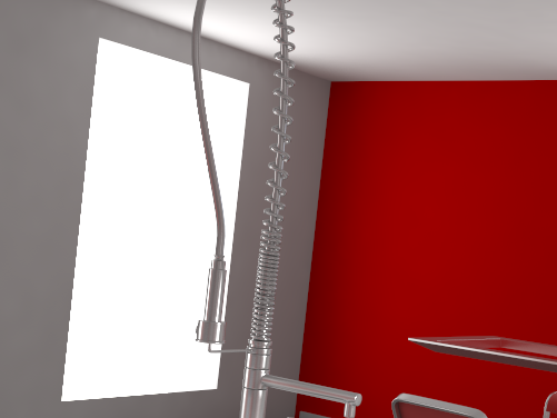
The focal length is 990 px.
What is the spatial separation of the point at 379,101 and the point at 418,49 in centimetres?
127

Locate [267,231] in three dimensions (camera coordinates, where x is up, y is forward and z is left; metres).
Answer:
(-0.04, 1.59, 0.02)

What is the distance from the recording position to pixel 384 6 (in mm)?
5059

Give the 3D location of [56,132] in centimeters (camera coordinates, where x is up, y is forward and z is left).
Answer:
(42, 565, 122)

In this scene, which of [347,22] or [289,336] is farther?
[289,336]

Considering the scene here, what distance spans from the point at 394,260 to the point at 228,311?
1.24m

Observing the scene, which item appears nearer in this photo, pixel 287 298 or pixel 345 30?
pixel 345 30

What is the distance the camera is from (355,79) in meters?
7.32

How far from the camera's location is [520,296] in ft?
20.9

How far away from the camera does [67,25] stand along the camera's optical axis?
567cm

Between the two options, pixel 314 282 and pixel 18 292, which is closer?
pixel 18 292

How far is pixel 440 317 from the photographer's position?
6.73 meters

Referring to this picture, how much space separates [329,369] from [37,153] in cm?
284

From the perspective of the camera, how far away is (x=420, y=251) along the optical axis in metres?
6.89

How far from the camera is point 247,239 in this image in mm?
6923

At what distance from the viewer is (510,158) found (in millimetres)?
6516

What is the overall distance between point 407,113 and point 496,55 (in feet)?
4.26

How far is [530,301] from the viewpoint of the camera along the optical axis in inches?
249

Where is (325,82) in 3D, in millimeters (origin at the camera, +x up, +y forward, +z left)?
(946, 7487, -356)

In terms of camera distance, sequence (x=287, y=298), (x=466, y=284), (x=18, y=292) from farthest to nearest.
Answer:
1. (x=287, y=298)
2. (x=466, y=284)
3. (x=18, y=292)

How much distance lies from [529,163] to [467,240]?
676 millimetres

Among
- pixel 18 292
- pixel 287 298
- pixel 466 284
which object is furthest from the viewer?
pixel 287 298

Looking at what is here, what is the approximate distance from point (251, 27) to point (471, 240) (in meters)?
2.06
